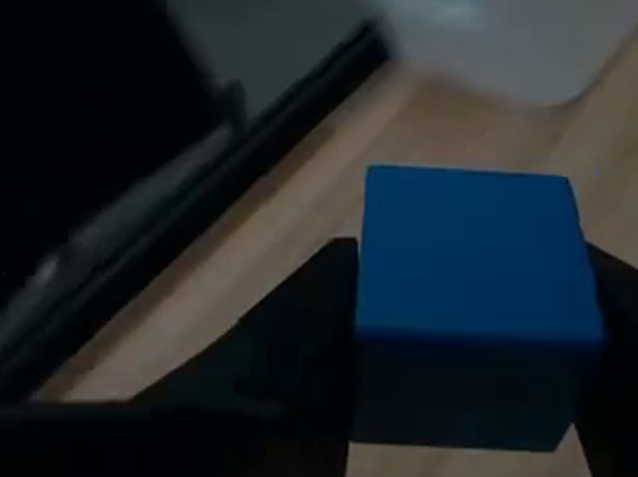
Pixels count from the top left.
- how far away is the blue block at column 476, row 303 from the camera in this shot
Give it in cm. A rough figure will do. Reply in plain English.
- Estimated at 8 cm.
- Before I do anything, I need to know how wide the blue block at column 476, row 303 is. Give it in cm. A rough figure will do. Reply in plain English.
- Just about 3 cm.
